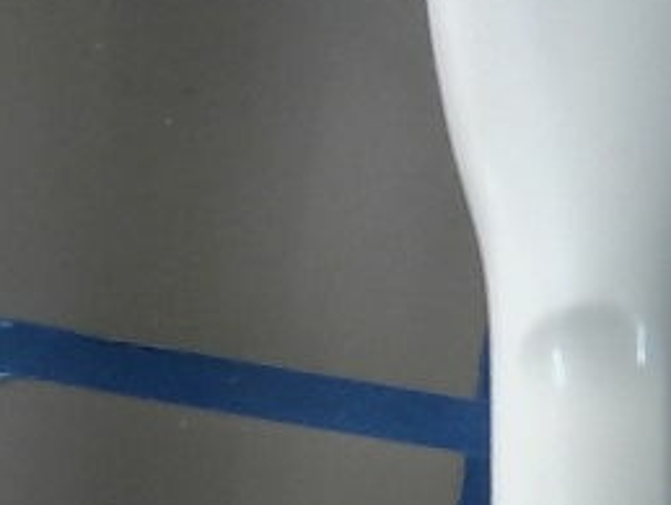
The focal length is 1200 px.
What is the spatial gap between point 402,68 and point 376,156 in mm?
15

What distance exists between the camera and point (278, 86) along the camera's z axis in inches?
7.82

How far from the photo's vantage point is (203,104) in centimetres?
20.1

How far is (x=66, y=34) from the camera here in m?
0.20

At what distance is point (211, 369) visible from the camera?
0.21 meters

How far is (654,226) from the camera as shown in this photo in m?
0.14

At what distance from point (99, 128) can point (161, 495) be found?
2.54 inches

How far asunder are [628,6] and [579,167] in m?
0.02

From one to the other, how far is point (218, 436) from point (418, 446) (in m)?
0.04

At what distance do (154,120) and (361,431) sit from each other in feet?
0.20

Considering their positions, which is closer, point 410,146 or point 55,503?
point 410,146

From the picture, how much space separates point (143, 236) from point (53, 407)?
35 millimetres

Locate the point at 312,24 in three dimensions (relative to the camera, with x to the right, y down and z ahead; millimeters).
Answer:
(-4, -37, 196)

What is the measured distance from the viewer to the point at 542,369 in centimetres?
14.5

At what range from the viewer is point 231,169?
0.20 meters

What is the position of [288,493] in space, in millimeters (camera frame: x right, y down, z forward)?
(-8, 42, 211)

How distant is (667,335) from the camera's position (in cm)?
14.5

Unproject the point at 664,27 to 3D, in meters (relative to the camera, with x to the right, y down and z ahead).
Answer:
(0.040, -0.028, 0.143)

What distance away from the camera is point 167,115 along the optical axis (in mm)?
203

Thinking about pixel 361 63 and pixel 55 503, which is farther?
pixel 55 503
